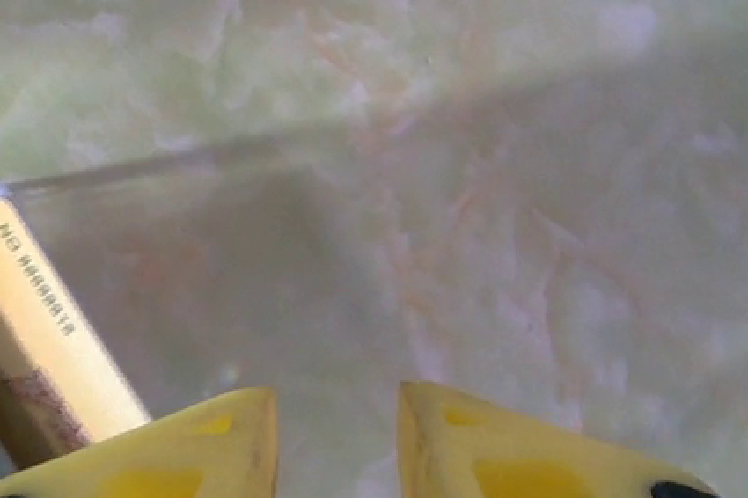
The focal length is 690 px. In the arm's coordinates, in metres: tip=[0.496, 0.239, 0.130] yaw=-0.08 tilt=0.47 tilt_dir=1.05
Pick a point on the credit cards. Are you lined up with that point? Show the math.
Credit cards: at (22, 333)
Going straight down, the gripper lands at: (254, 270)
Gap right in the image ~ -0.053 m
Gap up in the image ~ 0.000 m
Image right, in the arm's axes = (cos(yaw), sin(yaw)) = (cos(-0.08), sin(-0.08)) = (0.997, -0.080)
Image up, in the arm's axes = (-sin(yaw), cos(yaw)) = (0.080, 0.997)
Move = gap right * image right + gap up * image up = -0.053 * (0.997, -0.080) + 0.000 * (0.080, 0.997) = (-0.053, 0.004) m
New position = tip + move = (0.496, 0.239) + (-0.053, 0.004) = (0.443, 0.243) m
Distance to move = sqrt((-0.053)**2 + 0.004**2) = 0.053 m
Lined up (within 0.02 m)? 0.053 >= 0.02, so no
